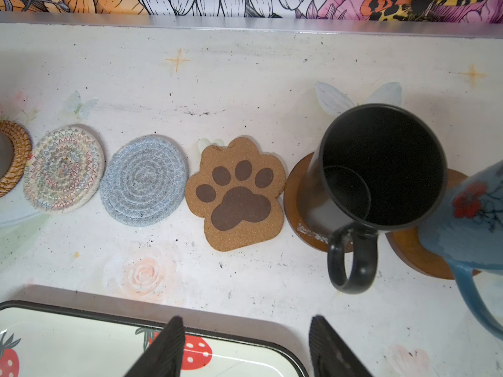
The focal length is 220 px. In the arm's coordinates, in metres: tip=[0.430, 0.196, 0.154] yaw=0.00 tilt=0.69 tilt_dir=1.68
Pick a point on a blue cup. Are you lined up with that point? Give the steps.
Blue cup: at (495, 227)
Spot straight below the gripper: (257, 285)
Error right in the image ≈ 0.151 m
Error up in the image ≈ 0.044 m
Image right, in the arm's axes = (cos(yaw), sin(yaw)) = (cos(0.00), sin(0.00)) = (1.000, 0.000)
Image up, in the arm's axes = (-sin(yaw), cos(yaw)) = (0.000, 1.000)
Move = error right × image right + error up × image up = 0.151 × (1.000, 0.000) + 0.044 × (0.000, 1.000) = (0.151, 0.044) m
Goal = tip + move = (0.430, 0.196) + (0.151, 0.044) = (0.581, 0.240) m
Length of the move = √(0.151² + 0.044²) = 0.157 m
Lined up (within 0.02 m)? 0.157 ≥ 0.02, so no
